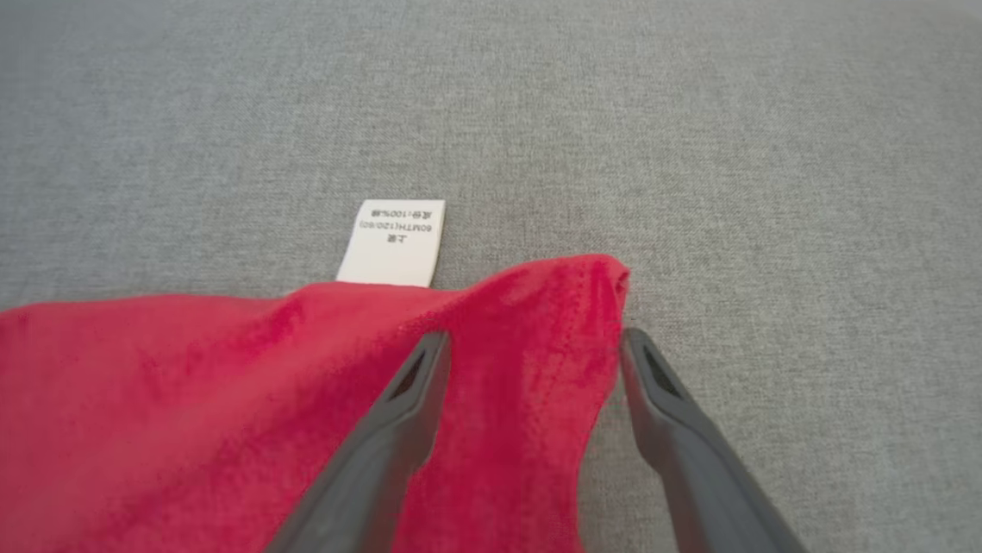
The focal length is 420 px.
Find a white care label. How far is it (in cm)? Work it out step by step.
Pixel: (393, 248)
Edge pixels: (350, 238), (438, 244)
Size in pixels = √((438 - 350)² + (244 - 238)²) = 88 px
Actual size ≈ 2.7 cm
Distance from the camera = focal length · actual size / size in pixels = 420 · 2.7 / 88 = 12.9 cm
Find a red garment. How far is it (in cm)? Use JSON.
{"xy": [182, 401], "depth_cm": 10.8}
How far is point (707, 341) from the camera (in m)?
0.13
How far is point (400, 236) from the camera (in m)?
0.13
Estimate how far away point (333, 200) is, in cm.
13.5
